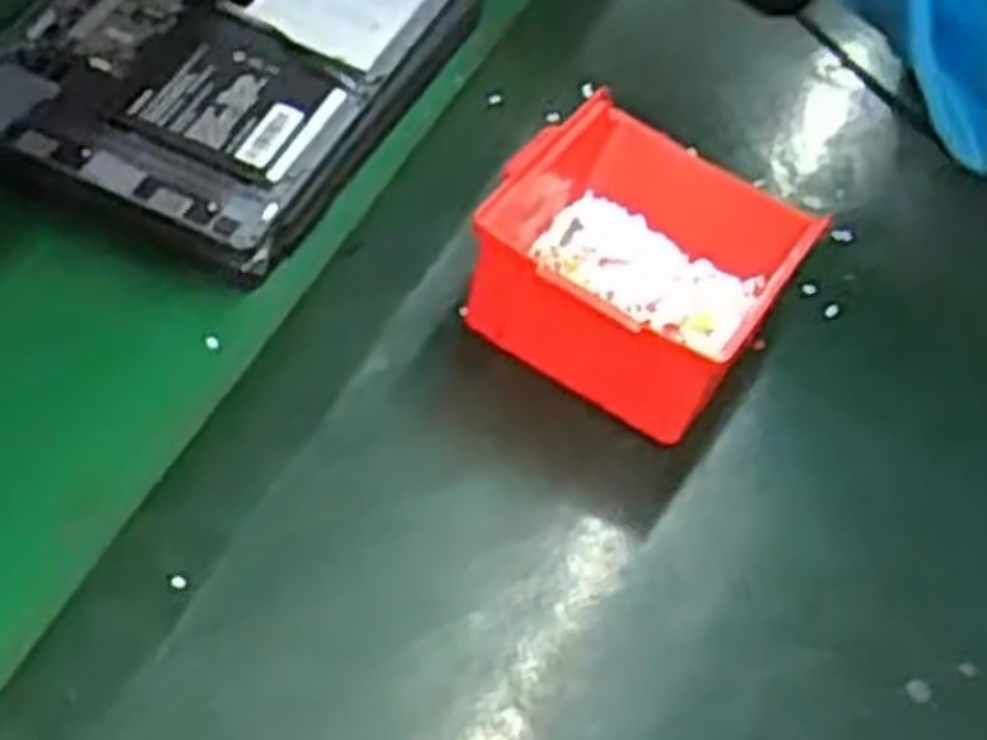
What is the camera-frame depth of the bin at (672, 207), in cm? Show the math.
Opposite edges: (497, 184), (755, 338)
Physical size across the view ≈ 13.4 cm
Size in pixels = √((755 − 497)² + (338 − 184)²) = 300 px
Focal length ≈ 1310 px
Depth = focal length × physical size / size in pixels = 1310 × 13.4 / 300 = 58.5 cm
